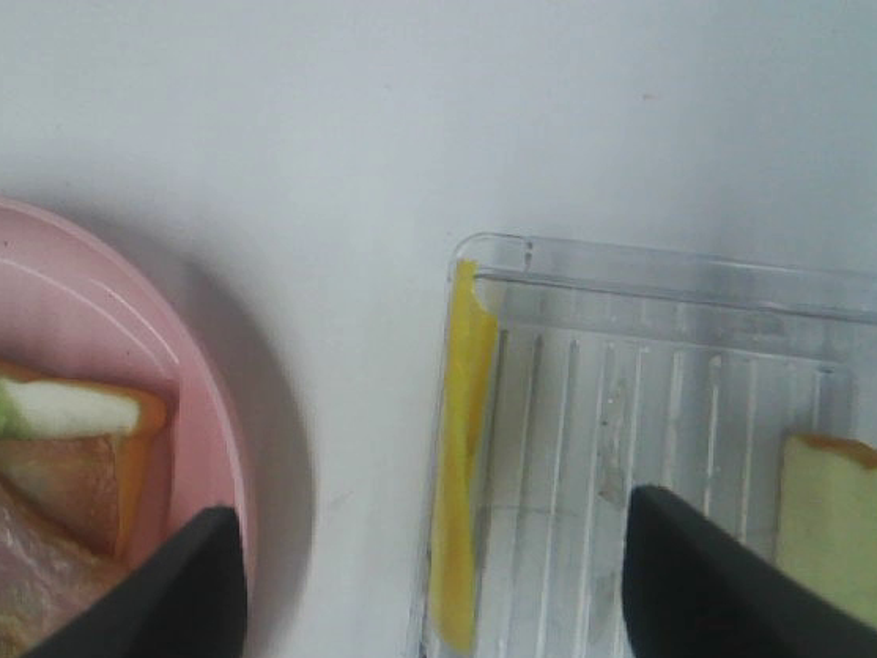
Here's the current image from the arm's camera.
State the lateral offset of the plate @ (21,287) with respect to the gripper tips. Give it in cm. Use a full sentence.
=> I need to move sideways to line up with the plate, and the move is 12.6 cm to the left.
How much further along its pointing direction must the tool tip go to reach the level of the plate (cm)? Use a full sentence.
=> The along-axis distance from the fingertips to the plate works out to 15.0 cm.
